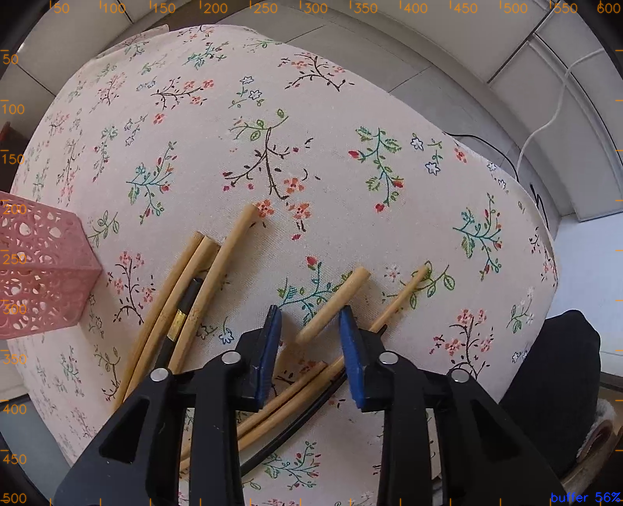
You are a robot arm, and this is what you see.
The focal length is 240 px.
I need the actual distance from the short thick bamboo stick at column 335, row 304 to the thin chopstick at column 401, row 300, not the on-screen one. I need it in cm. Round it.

About 4 cm.

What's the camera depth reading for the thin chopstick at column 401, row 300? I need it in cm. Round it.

About 12 cm.

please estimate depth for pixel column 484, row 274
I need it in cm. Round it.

About 13 cm.

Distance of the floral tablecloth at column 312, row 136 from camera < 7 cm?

No.

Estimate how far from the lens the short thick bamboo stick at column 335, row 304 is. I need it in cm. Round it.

About 12 cm.

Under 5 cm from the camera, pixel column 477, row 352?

No.

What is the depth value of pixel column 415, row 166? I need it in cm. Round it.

About 13 cm.

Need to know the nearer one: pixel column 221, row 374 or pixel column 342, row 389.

Pixel column 221, row 374.

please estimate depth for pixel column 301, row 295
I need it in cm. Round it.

About 12 cm.

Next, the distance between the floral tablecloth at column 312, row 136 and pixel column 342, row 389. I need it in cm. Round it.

About 15 cm.

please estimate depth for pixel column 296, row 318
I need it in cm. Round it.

About 12 cm.

